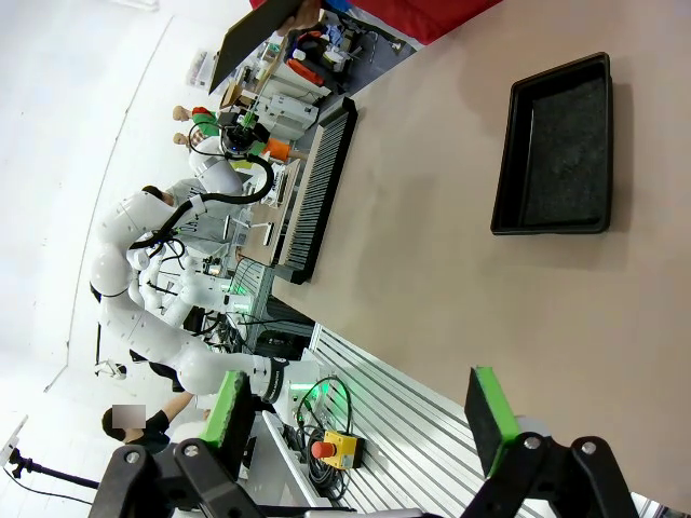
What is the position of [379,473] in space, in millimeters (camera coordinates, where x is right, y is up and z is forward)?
(68, -426, 727)

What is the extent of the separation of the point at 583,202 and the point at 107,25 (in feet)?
20.745

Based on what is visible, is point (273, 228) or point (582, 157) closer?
point (582, 157)

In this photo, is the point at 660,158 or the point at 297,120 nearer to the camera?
the point at 660,158

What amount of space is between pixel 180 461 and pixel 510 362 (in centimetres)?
34.0

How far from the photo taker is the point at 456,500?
52.8 cm

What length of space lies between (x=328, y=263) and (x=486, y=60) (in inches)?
20.55

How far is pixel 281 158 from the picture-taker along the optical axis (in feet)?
13.078

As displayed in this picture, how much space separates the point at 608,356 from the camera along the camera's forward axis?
26.2cm

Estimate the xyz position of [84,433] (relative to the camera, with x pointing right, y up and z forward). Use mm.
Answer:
(-2778, -1758, 3191)

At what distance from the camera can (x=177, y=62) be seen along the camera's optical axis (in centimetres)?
473.2

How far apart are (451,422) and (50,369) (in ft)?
18.385

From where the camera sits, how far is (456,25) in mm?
614

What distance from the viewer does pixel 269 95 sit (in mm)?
5083

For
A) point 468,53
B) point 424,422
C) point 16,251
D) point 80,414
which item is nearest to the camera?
point 468,53

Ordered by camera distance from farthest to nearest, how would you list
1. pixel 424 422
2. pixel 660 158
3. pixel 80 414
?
pixel 80 414, pixel 424 422, pixel 660 158

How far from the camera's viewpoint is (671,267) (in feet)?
0.742

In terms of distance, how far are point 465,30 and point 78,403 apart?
5085 millimetres

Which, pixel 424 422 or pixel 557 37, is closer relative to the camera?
pixel 557 37

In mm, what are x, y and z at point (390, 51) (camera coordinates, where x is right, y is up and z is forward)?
(421, 2098, 3358)

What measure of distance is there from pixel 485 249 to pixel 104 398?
5.133 m

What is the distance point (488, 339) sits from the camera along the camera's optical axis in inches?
15.49

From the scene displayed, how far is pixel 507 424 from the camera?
0.326 ft
